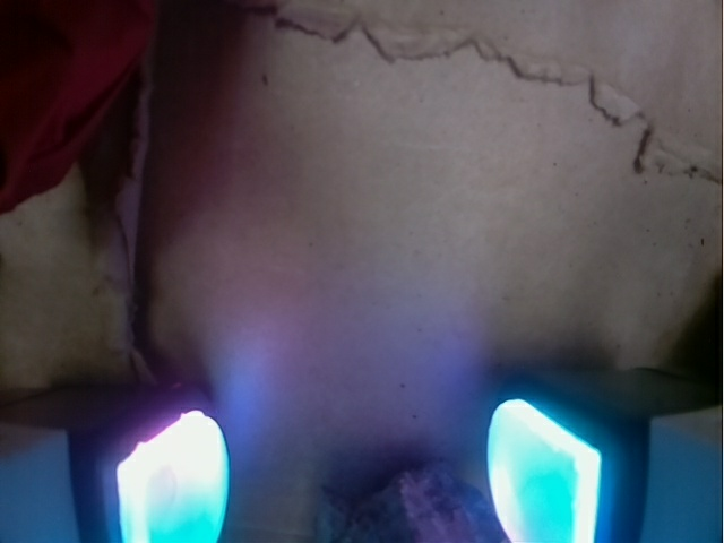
The distance from the camera to point (462, 215) is 76 mm.
Going straight from point (442, 214) to point (467, 255) covers 10 mm.
In camera coordinates, point (442, 214) has a depth of 76 mm.
Point (467, 255) appears at a camera distance of 77 mm.
From the lens, point (488, 268) is about 77 mm away.
Going straight from point (462, 215) to point (488, 268) covers 12 mm.
